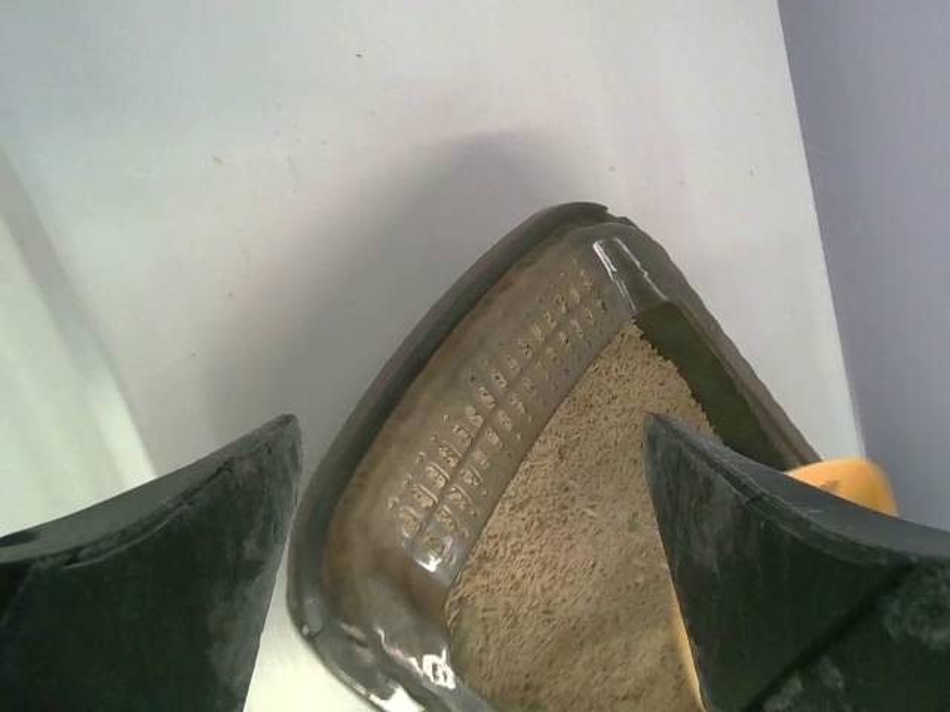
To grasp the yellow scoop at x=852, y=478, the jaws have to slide right.
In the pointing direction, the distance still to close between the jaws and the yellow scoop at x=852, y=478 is 0.03m.
